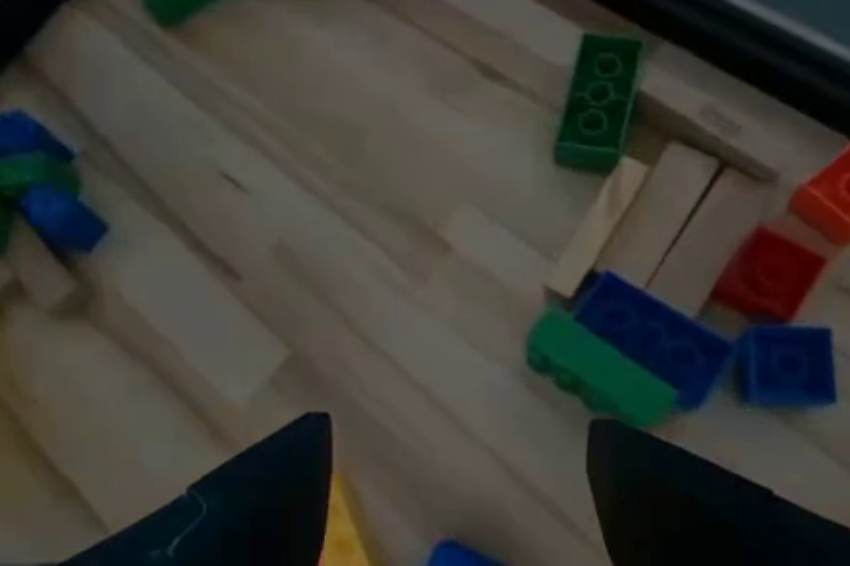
Could you tell me how far to the left or right the red block at pixel (769, 279) is from the fingers? Use mm. Format: JSON Positive means left. Answer: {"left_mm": -146}
Let me know if the orange block at pixel (841, 201) or the green block at pixel (570, 356) is nearer to the fingertips. Format: JSON Answer: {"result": "green block"}
What is the forward (approach-axis) distance from the jaw tips to the small blue brick at pixel (661, 339)? Use mm. Format: JSON Answer: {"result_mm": 156}
Would the gripper have to move left or right to meet the small blue brick at pixel (661, 339)? Format: JSON Answer: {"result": "right"}
what's the forward distance to the red block at pixel (769, 279) from the fingertips along the gripper's axis
Use mm. Format: JSON Answer: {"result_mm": 164}
